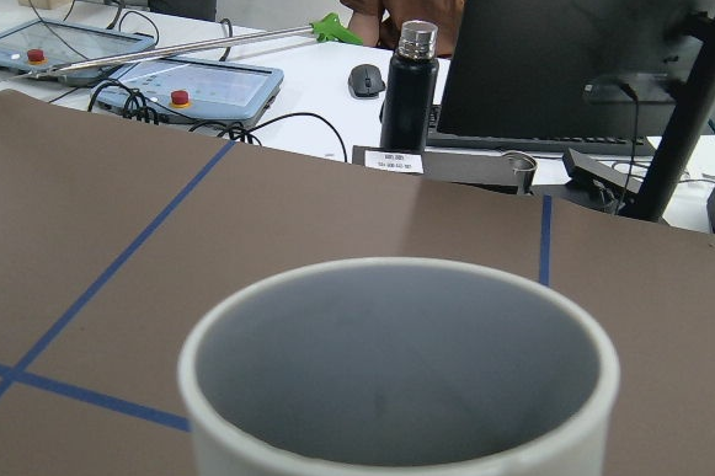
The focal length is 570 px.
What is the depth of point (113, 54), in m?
1.126
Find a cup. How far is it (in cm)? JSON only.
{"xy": [374, 397], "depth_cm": 16.3}
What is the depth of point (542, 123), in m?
0.727
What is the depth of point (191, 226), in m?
0.596
